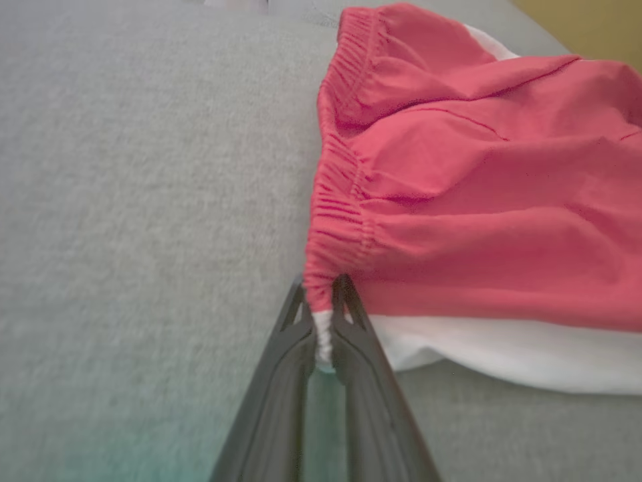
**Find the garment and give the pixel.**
(495, 221)

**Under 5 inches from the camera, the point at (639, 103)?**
No

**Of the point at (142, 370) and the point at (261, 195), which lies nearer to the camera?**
The point at (142, 370)

